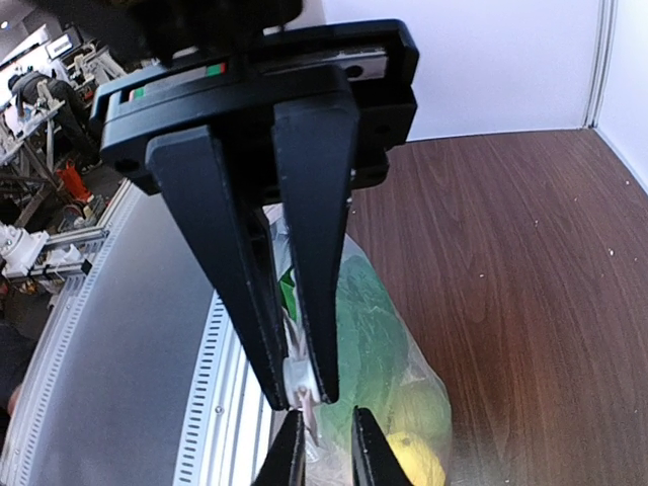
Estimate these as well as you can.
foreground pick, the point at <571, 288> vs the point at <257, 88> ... The point at <257, 88>
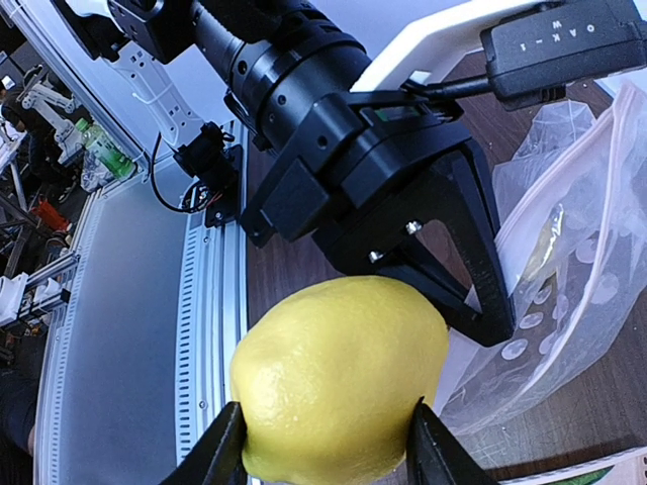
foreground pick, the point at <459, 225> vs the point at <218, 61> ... The point at <459, 225>
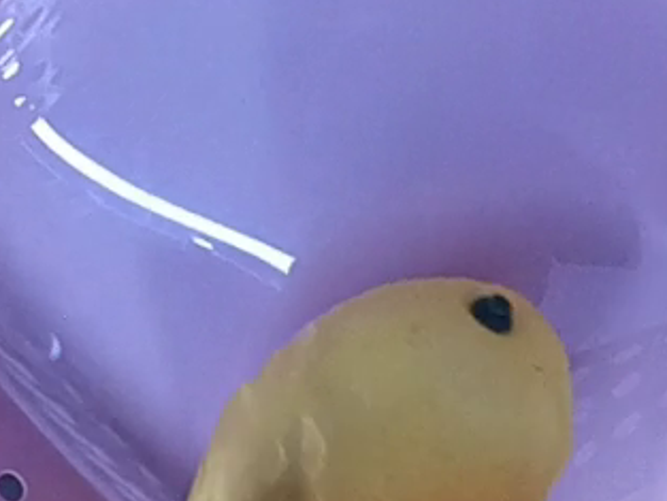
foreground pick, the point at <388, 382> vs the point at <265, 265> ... The point at <388, 382>
